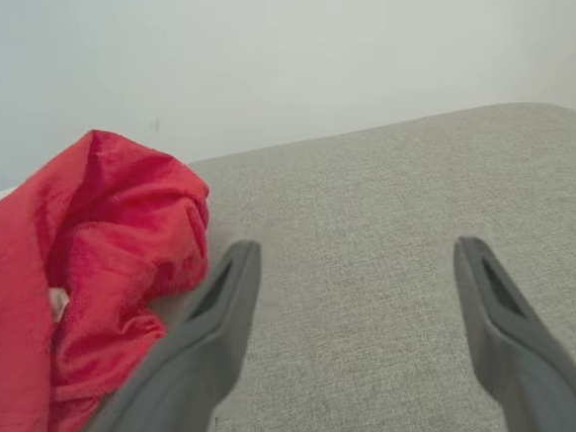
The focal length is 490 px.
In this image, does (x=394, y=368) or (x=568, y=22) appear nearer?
(x=394, y=368)

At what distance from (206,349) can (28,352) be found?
18.2 cm

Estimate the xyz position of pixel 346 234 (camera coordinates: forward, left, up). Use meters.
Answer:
(0.331, -0.040, -0.013)

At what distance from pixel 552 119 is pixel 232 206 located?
1.088 ft

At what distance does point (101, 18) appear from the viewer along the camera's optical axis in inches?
24.71

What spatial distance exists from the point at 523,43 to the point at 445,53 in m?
0.11

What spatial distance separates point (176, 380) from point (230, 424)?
169mm

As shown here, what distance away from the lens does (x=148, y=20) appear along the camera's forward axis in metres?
0.63

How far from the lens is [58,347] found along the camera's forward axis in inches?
9.45

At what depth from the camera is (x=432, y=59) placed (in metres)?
0.64

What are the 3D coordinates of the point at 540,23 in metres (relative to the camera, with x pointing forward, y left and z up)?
(0.619, -0.340, 0.263)

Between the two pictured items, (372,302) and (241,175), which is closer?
(372,302)

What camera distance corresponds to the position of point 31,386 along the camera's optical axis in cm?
22.8

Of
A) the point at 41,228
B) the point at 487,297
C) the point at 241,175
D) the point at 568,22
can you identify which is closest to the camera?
the point at 487,297

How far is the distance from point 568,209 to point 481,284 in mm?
271

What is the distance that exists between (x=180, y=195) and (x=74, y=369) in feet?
0.37

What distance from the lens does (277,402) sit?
234 mm

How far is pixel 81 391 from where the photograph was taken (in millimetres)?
236

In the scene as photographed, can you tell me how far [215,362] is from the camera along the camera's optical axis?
8.7cm

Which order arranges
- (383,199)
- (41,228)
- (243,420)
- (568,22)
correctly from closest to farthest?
(243,420), (41,228), (383,199), (568,22)

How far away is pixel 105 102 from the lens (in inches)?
26.49

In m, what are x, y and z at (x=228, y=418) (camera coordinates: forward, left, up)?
(0.232, 0.028, -0.096)

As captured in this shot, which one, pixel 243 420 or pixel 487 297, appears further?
pixel 243 420
